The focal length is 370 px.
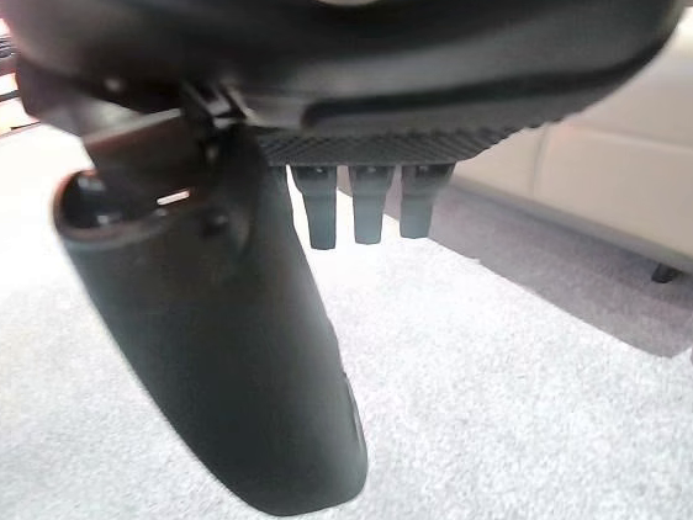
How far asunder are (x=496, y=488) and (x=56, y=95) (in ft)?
1.486

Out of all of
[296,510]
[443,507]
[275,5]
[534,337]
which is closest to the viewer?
[275,5]

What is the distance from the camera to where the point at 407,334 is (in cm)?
56.4

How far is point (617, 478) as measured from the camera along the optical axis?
365 millimetres

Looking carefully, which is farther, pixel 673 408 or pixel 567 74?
pixel 673 408

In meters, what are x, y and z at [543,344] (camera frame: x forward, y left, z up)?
(0.510, -0.266, -0.115)

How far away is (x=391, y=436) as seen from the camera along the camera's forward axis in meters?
0.436

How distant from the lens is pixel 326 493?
8.4 centimetres

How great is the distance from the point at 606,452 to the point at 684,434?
0.086m

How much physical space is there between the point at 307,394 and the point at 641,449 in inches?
18.47

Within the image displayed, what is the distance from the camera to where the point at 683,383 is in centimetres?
43.4

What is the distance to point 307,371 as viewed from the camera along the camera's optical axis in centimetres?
7.4

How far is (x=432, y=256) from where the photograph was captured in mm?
717

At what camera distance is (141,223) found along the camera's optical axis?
53mm

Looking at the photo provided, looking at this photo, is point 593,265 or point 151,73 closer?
point 151,73

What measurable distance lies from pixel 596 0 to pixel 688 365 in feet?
1.905

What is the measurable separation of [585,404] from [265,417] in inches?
18.99

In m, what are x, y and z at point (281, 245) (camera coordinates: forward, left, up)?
(0.064, 0.011, 0.003)

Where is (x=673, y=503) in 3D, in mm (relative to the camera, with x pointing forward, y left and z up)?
(340, -302, -225)

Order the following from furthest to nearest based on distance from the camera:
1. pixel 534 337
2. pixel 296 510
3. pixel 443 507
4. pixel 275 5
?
pixel 534 337
pixel 443 507
pixel 296 510
pixel 275 5

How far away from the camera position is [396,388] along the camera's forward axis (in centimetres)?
48.9

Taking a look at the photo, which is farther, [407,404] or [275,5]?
[407,404]
